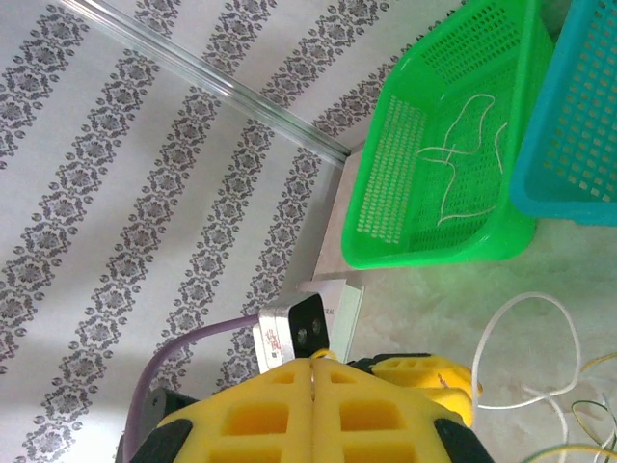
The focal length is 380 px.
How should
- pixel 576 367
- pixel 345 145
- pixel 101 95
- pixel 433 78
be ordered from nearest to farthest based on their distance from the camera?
pixel 576 367 → pixel 433 78 → pixel 101 95 → pixel 345 145

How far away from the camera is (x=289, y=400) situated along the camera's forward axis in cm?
7.0

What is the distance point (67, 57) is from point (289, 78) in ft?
1.33

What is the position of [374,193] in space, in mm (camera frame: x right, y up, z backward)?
(99, 64, -572)

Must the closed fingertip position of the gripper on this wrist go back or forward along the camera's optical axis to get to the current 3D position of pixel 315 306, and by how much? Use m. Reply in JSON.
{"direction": "forward", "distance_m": 0.159}

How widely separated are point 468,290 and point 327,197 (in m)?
0.52

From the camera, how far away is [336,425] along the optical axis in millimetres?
62

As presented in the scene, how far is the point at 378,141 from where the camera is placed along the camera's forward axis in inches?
23.34

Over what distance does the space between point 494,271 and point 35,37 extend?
827mm

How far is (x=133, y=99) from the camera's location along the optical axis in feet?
2.40

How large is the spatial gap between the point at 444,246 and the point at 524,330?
6.10 inches

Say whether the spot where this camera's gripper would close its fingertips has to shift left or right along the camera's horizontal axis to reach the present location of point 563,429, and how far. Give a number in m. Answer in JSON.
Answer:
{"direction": "right", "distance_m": 0.209}

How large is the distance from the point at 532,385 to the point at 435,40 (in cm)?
47.6

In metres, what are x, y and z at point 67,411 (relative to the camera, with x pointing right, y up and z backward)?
(-0.397, -0.290, -0.619)

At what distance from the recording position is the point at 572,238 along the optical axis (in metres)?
0.36

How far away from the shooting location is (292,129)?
87.0cm

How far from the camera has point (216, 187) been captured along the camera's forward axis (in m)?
0.79

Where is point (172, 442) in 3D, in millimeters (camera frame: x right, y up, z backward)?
(-21, -31, -57)

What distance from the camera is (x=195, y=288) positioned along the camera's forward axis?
744mm

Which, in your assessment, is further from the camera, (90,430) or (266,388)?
(90,430)

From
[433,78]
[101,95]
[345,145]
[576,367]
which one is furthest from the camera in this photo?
[345,145]

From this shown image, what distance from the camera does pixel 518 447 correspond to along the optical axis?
333 millimetres

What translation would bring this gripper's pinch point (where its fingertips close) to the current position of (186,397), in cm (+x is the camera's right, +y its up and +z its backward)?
(-8.2, -7.3, -15.8)

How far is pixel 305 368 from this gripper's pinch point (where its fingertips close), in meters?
0.01

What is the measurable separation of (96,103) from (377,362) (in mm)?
706

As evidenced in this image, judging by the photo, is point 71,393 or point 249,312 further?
point 249,312

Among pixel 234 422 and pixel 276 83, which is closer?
pixel 234 422
